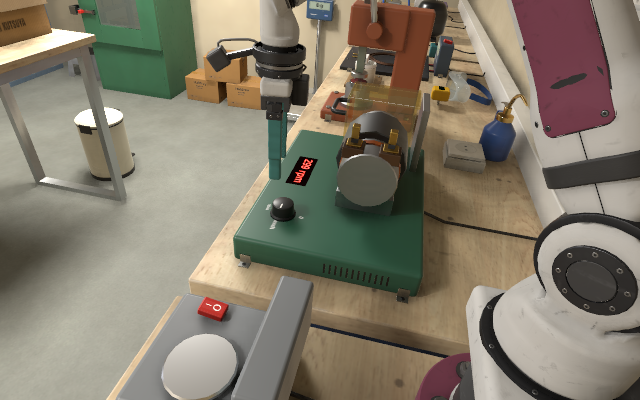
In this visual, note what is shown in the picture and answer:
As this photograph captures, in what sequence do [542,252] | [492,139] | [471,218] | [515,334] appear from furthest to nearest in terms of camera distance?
[492,139] → [471,218] → [515,334] → [542,252]

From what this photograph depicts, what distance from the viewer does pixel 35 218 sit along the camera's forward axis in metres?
2.037

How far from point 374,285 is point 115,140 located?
2.125 m

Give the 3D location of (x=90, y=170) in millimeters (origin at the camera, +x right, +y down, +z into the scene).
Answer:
(-1382, -178, 2362)

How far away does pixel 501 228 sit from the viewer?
2.511ft

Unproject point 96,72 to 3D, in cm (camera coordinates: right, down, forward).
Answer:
(-206.9, -118.0, 362.9)

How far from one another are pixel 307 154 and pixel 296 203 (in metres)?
0.182

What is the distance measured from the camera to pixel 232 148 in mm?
2789

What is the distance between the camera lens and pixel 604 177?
9.18 inches

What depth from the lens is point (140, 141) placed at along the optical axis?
109.36 inches

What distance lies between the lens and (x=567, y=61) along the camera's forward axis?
9.27 inches

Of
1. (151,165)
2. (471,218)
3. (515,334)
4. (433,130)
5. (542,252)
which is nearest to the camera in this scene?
(542,252)

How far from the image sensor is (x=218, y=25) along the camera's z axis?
138.48 inches

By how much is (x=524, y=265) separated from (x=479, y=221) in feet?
0.412

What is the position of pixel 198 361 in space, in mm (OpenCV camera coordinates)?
(-131, 174, 423)

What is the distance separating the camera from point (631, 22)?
222 millimetres

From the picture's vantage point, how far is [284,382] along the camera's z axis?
1.174 feet

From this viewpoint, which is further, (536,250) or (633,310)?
(536,250)

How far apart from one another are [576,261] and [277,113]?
380 millimetres

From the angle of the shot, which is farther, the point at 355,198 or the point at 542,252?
the point at 355,198

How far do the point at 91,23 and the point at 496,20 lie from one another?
302.2 cm

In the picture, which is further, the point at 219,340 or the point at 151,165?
the point at 151,165

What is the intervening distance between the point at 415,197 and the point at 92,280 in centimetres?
158.5
